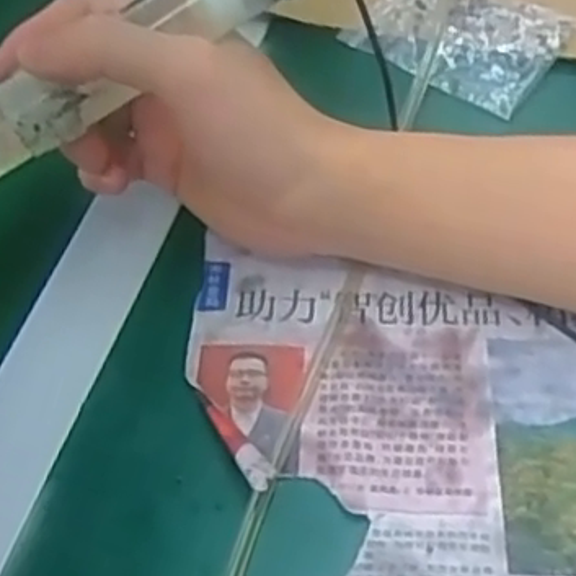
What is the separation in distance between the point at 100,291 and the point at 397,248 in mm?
121

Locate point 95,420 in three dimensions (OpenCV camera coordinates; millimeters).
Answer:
(-71, 49, 360)

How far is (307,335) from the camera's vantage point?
1.249 ft

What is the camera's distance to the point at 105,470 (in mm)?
348

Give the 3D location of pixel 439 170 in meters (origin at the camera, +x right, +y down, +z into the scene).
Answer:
(0.055, -0.043, 0.362)

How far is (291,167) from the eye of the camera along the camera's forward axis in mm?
355

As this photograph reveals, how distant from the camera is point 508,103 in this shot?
45.3cm

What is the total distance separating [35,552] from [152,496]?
0.04m

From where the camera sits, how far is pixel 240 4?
0.36m

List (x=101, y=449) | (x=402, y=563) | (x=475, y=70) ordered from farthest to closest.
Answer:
1. (x=475, y=70)
2. (x=101, y=449)
3. (x=402, y=563)

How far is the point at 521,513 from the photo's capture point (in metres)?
0.33

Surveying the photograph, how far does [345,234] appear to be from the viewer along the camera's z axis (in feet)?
1.22

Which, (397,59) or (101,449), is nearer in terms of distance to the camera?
(101,449)

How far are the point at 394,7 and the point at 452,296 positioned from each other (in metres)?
0.18

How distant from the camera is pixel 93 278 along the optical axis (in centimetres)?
40.4

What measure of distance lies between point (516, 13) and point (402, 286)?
0.17m

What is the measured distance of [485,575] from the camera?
316 mm

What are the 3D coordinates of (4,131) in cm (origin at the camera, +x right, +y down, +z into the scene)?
(-10.1, -5.6, 34.9)

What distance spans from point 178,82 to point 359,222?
84 millimetres

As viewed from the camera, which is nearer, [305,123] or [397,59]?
[305,123]

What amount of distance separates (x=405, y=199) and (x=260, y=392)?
0.09 m

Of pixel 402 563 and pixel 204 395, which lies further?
pixel 204 395

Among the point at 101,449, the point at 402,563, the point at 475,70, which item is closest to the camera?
the point at 402,563
